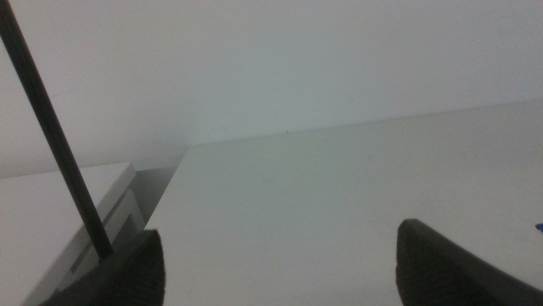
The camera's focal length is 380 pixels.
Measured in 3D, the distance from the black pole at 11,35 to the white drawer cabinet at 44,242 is 0.234 meters.
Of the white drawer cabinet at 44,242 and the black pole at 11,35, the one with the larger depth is the white drawer cabinet.
